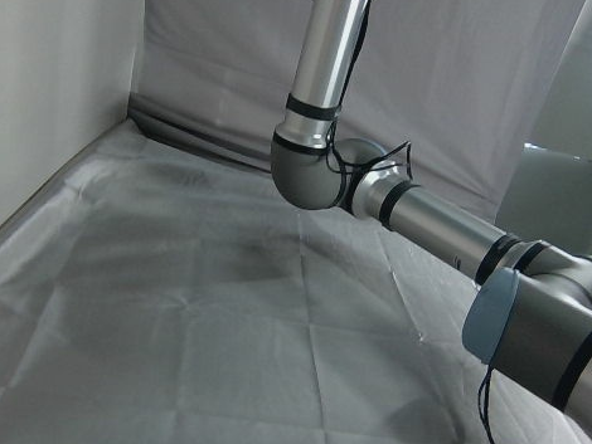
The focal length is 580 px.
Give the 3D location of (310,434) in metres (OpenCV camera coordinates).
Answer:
(0.017, 0.249, 0.683)

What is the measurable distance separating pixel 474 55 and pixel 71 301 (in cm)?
99.6

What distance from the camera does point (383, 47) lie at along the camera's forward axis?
1.295 metres

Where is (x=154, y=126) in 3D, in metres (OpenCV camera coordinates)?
(-0.339, -0.229, 1.378)

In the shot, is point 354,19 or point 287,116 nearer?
point 354,19

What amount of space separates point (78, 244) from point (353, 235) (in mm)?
553

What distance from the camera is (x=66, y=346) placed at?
0.700 meters

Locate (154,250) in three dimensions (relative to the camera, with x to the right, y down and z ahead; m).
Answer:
(-0.230, 0.047, 0.939)

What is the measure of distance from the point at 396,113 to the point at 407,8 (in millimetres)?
232

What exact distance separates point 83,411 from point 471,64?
108.0cm

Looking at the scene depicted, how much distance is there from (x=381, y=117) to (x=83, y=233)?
0.740 meters

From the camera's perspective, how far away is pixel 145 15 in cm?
130.2

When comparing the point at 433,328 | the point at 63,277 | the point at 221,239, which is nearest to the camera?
the point at 63,277

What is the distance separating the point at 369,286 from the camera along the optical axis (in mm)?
1026

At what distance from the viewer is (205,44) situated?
51.77 inches

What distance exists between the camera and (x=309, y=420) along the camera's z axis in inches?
27.66

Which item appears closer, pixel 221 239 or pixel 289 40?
pixel 221 239

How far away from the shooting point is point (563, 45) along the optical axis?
1288 millimetres

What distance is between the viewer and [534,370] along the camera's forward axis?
1.940ft

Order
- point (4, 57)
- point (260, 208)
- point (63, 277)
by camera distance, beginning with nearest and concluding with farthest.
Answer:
point (4, 57), point (63, 277), point (260, 208)

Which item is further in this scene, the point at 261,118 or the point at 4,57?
the point at 261,118

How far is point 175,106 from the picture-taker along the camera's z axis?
1.389m

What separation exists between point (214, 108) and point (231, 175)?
0.190m
